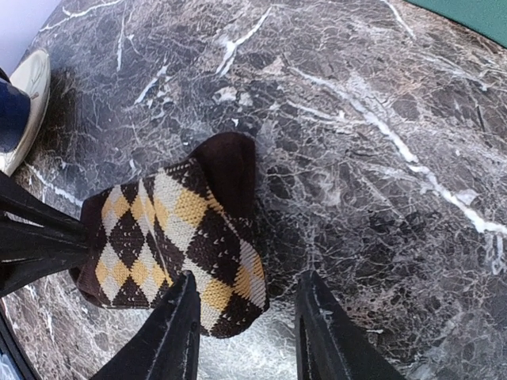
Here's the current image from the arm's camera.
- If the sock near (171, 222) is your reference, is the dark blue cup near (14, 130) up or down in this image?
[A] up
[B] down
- [A]
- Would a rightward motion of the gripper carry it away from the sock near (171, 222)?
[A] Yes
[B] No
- [A]
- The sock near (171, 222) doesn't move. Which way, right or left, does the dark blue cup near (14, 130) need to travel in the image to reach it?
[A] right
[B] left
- [A]
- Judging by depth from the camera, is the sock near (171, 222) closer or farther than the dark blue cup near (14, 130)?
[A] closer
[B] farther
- [A]
